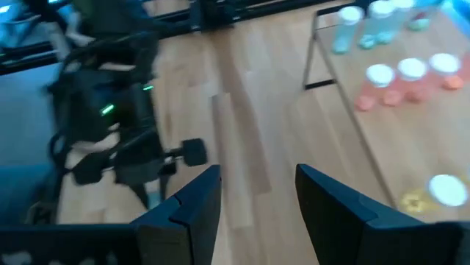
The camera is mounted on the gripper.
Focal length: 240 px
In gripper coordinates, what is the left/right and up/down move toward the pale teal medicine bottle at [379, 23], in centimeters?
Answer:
Move the gripper 17.5 cm to the right and 8.3 cm up.
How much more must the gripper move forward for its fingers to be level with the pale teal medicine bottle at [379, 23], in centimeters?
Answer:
Roughly 25.2 cm.
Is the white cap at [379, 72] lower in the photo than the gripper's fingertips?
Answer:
No.
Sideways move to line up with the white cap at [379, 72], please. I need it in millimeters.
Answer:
From here, 140 mm to the right.
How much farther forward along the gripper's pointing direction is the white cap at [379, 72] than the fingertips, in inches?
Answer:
6.6 in.
